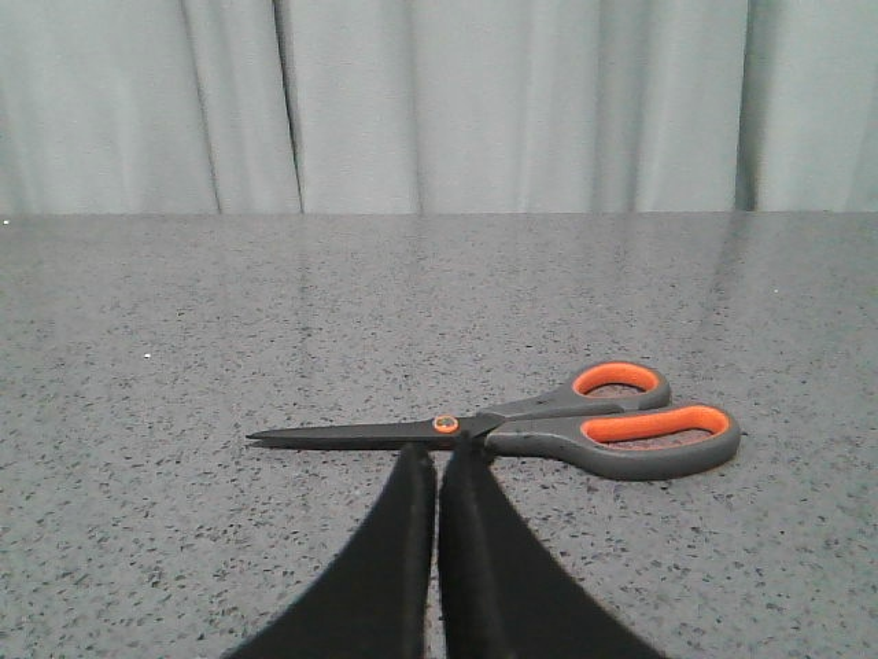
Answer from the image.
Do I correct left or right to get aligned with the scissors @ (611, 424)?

right

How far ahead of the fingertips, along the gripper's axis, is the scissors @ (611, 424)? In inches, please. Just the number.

5.8

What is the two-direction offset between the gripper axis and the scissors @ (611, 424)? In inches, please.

2.9 to the right / 2.9 down

